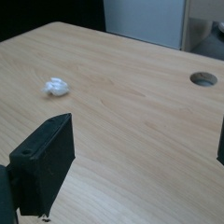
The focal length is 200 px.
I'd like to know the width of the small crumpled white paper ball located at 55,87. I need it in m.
0.042m
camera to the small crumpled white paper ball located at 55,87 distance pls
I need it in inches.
13.9in
